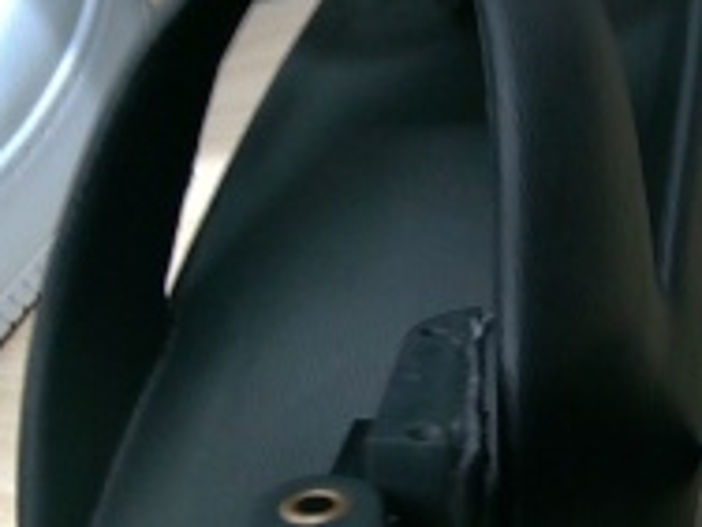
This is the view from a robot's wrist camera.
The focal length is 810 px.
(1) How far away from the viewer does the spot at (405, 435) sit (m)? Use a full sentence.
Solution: In camera coordinates, the spot at (405, 435) has a depth of 0.072 meters.
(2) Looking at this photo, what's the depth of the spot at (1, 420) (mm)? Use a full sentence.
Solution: From the viewpoint of this photo, the spot at (1, 420) is 212 millimeters away.
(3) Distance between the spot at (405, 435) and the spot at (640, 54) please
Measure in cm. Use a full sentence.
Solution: The real-world distance between the spot at (405, 435) and the spot at (640, 54) is approximately 11.0 centimeters.
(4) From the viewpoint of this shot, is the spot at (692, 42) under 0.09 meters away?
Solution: no
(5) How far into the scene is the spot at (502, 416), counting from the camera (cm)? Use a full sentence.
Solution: Measured from the camera, the spot at (502, 416) is 8.3 centimeters away.
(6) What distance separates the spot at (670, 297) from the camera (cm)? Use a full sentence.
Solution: The estimated depth of the spot at (670, 297) from the camera is 10.4 centimeters.
